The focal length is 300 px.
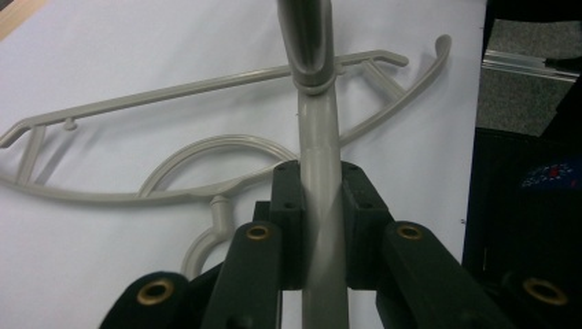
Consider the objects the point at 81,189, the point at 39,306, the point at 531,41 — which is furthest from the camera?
the point at 531,41

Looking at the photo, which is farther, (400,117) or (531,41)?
(531,41)

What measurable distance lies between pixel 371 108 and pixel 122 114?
0.737 feet

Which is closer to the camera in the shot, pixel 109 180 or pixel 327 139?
pixel 327 139

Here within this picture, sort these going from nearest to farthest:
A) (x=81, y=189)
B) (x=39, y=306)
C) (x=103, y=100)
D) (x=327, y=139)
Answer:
(x=327, y=139)
(x=39, y=306)
(x=81, y=189)
(x=103, y=100)

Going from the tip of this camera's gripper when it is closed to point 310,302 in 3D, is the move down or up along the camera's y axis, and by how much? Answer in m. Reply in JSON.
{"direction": "down", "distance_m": 0.030}

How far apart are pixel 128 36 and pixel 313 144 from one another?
12.73 inches

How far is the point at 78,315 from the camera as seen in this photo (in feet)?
0.630

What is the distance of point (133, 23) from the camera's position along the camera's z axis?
1.104 ft

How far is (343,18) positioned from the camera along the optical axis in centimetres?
31.3

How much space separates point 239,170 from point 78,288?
13.5 centimetres

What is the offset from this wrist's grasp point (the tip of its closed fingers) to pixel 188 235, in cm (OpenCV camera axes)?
(-8.3, 4.3, 10.0)

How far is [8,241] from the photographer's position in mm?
221

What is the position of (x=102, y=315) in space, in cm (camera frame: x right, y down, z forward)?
(-12.1, 9.7, 19.0)

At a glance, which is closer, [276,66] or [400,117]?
[400,117]

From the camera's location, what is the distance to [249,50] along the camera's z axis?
30.2cm

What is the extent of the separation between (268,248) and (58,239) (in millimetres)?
230

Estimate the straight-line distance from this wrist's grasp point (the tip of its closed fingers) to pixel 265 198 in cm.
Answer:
11.4

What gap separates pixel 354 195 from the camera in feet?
0.278

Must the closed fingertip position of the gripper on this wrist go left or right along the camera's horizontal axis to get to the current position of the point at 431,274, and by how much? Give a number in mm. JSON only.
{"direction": "right", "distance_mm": 17}

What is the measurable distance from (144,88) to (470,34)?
12.62 inches

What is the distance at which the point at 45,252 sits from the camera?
215mm

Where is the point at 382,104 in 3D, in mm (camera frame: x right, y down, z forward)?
(78, -52, 256)

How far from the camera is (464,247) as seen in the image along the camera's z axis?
21.1cm

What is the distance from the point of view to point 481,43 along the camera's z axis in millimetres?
282

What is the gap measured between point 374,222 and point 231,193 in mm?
162

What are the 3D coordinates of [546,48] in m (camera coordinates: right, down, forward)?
(0.925, -0.421, 1.070)
